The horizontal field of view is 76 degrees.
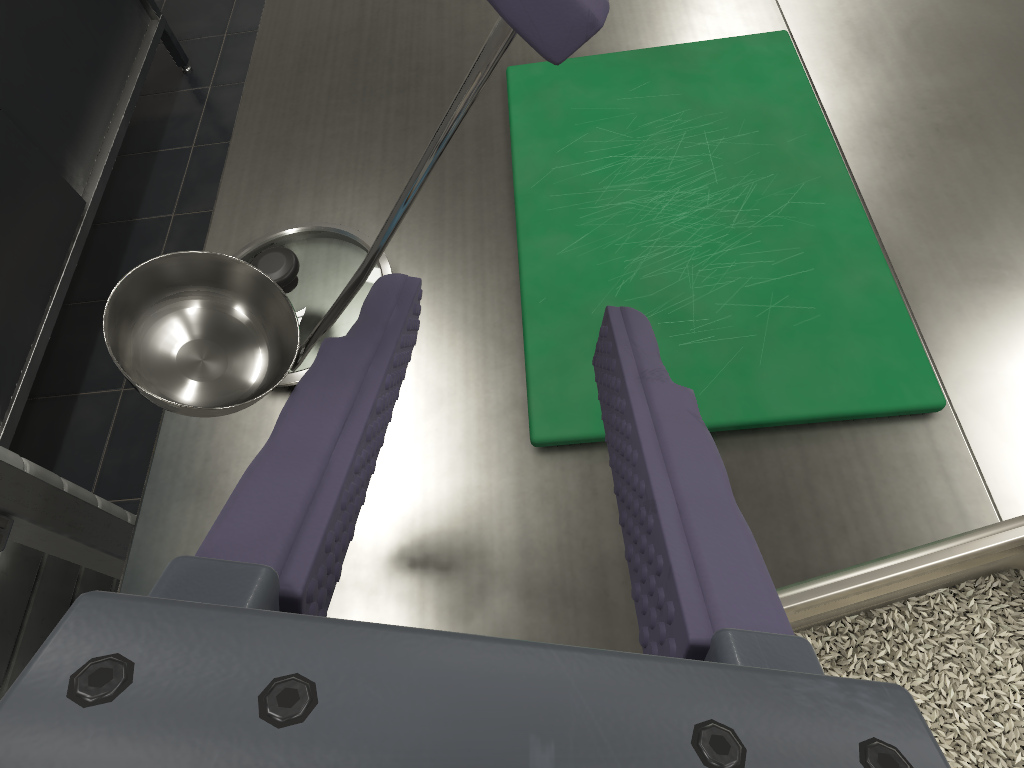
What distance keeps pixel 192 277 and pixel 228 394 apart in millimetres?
63

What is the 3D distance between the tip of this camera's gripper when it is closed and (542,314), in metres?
0.37

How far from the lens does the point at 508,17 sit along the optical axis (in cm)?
14.4

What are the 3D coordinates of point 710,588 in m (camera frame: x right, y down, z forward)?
(0.026, 0.027, 0.085)

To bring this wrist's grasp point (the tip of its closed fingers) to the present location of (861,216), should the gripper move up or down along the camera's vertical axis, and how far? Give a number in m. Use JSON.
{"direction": "up", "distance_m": 0.126}

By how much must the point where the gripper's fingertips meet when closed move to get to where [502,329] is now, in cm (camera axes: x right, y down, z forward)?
(-0.8, -3.0, 38.5)

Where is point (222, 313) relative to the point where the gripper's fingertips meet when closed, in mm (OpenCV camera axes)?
(-155, -21, 181)

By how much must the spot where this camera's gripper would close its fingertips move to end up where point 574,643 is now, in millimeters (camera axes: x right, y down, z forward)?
(41, 185, 256)

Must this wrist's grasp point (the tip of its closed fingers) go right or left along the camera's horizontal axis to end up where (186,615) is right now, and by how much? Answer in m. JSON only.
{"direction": "left", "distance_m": 0.029}

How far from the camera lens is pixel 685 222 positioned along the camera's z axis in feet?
1.87

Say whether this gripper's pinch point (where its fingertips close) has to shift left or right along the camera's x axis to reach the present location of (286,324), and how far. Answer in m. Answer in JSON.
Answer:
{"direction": "left", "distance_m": 0.117}

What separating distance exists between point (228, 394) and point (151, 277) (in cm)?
6.7

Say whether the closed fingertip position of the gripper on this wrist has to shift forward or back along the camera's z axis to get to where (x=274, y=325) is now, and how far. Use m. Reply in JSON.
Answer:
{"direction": "forward", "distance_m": 0.180}

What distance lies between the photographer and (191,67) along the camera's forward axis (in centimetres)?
233.5

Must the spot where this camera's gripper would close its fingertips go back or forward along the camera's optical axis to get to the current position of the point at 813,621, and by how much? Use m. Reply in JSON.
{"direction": "forward", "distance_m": 0.203}

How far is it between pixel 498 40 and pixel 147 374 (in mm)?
247

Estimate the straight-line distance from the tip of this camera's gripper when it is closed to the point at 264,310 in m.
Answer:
0.23

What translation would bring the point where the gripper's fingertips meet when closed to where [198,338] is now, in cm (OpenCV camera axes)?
(-16.5, -0.8, 17.5)

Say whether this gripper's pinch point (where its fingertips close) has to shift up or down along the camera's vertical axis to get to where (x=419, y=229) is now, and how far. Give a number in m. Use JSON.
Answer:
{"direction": "up", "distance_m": 0.131}

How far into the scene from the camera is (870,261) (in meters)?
0.53
